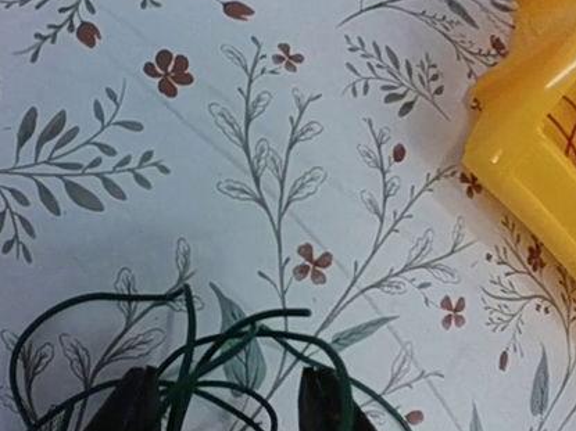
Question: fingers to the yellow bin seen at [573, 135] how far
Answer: 0.226 metres

